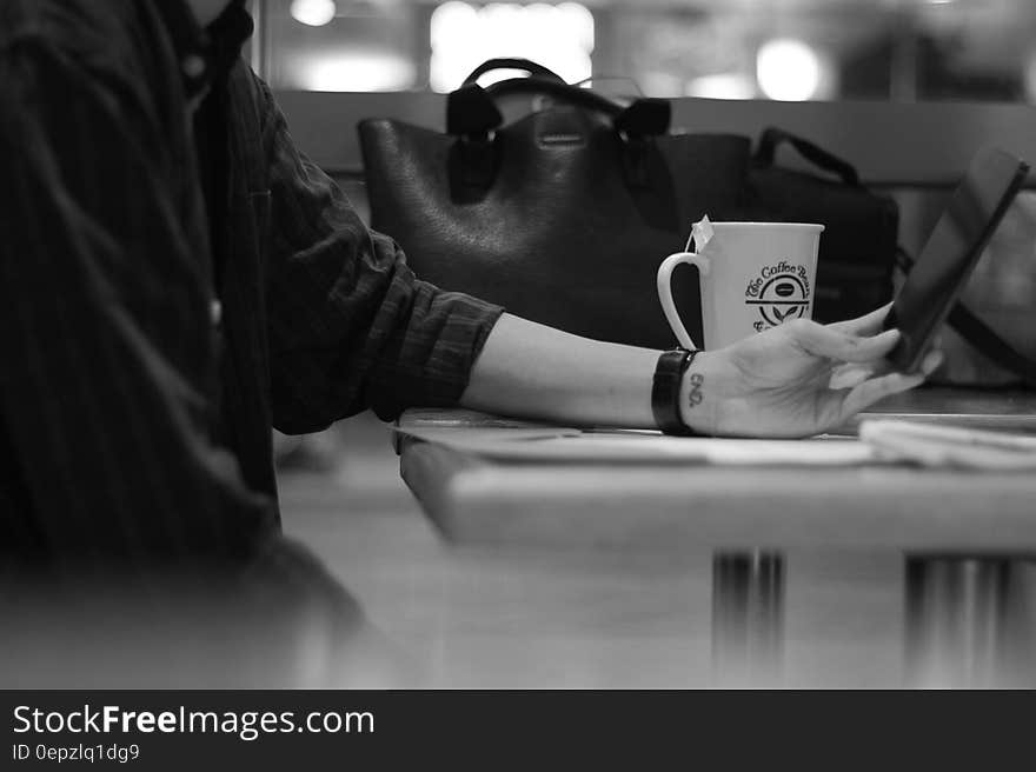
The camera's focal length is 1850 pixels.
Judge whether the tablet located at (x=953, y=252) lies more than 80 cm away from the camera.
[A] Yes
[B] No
A
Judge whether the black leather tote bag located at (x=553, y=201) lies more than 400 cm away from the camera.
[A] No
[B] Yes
A
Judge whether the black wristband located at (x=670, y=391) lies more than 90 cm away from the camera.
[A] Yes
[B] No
A
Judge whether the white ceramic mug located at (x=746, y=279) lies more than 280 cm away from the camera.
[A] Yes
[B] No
B
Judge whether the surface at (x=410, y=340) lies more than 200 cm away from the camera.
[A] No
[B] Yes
A
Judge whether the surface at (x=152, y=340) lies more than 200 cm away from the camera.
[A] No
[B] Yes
A
